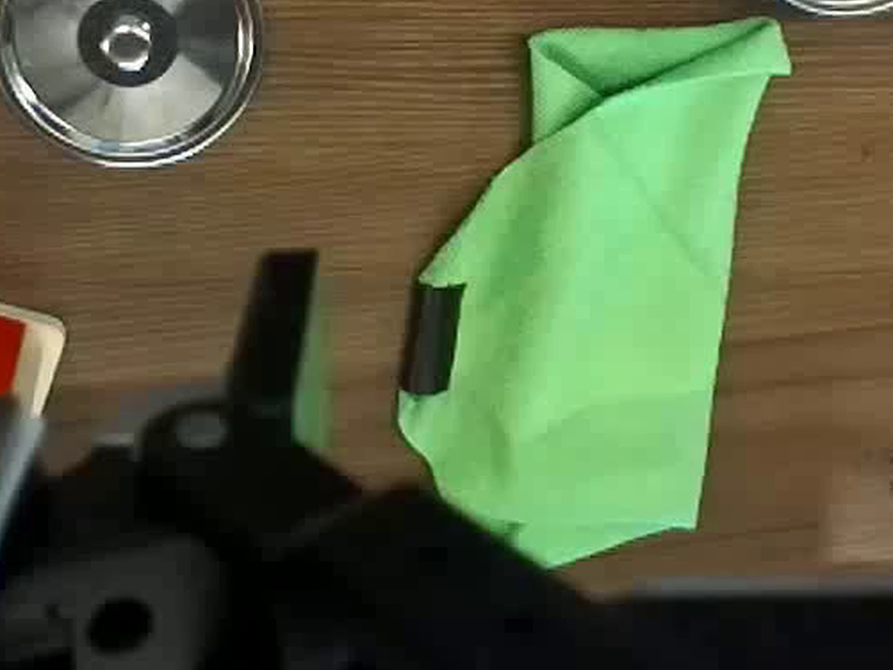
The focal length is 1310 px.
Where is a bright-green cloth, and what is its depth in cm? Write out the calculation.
Position in the image: (560, 435)
Opposite edges: (442, 248), (725, 306)
Apparent span = √((725 - 442)² + (306 - 248)²) = 289 px
Actual span ≈ 12.0 cm
Distance from the camera = focal length × actual span / apparent span = 1310 × 12.0 / 289 = 54.4 cm
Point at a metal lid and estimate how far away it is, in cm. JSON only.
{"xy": [125, 11], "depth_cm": 45.8}
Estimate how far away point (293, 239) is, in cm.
50.7
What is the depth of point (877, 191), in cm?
53.9
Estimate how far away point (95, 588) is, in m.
0.098
